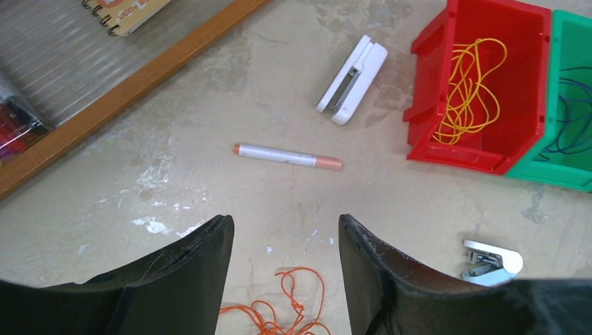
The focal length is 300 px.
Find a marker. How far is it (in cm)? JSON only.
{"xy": [247, 150], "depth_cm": 32.9}
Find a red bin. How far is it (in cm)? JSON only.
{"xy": [510, 21], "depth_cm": 32.5}
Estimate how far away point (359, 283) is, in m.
0.101
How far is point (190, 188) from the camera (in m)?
0.327
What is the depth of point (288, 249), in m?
0.338
